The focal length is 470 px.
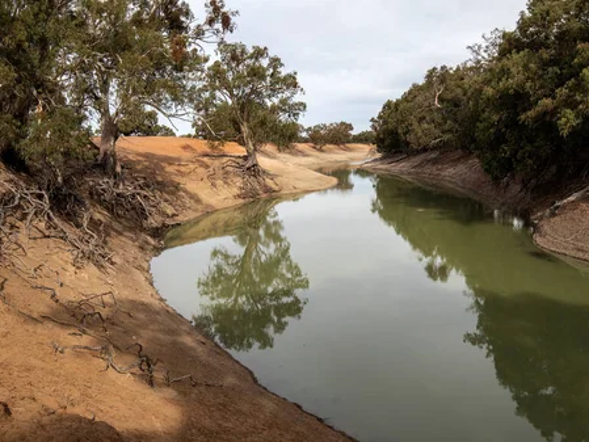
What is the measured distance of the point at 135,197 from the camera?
20845 millimetres

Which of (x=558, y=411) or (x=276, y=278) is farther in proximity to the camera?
(x=276, y=278)

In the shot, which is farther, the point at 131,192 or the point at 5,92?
the point at 131,192

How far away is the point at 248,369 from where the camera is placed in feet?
28.4

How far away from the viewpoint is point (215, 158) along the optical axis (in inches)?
1391

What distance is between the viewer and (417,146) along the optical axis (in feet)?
160

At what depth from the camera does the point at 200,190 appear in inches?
1189

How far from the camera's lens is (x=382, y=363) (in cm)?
852

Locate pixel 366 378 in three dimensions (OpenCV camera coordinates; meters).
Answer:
(1.24, 2.69, 8.03)

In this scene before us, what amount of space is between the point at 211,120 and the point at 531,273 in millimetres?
19329

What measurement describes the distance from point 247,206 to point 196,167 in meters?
4.86

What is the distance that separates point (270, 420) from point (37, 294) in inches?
177

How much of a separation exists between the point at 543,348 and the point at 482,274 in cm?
543

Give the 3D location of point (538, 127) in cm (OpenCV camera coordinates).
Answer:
(1029, -393, 1930)

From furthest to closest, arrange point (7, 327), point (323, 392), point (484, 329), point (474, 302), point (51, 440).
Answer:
point (474, 302) > point (484, 329) > point (323, 392) > point (7, 327) > point (51, 440)

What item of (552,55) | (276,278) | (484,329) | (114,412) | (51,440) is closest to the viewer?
(51,440)

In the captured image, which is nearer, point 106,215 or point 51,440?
point 51,440

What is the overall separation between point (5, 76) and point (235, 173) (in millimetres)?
22139

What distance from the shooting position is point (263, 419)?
6.32 meters

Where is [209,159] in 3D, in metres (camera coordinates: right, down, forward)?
(-6.14, -4.48, 35.04)

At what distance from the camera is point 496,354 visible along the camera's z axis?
8.85 meters

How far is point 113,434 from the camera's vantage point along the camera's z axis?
171 inches

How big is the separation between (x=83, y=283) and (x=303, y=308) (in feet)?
16.2
